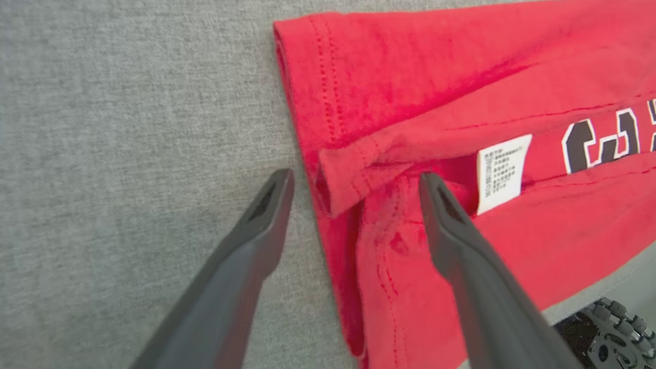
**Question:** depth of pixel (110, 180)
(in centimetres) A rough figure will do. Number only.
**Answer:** 10

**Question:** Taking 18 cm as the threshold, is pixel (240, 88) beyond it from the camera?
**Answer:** No.

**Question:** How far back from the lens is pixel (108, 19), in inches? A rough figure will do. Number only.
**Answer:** 4

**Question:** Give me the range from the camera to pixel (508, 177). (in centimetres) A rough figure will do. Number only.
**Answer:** 13

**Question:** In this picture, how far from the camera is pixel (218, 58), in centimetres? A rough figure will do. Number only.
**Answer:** 11

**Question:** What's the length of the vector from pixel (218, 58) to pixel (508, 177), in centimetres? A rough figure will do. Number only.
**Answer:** 12

